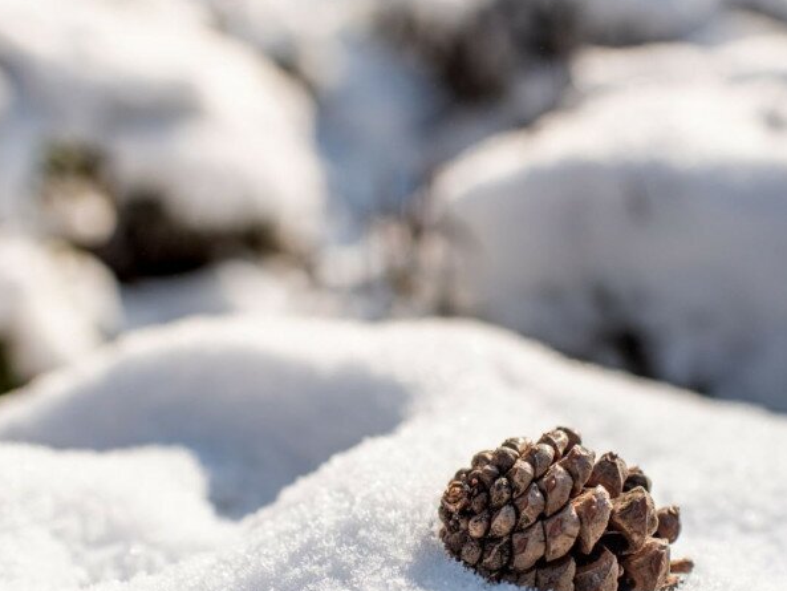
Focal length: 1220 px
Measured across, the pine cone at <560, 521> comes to 3.3 centimetres.
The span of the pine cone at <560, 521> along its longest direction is 5.5 centimetres.
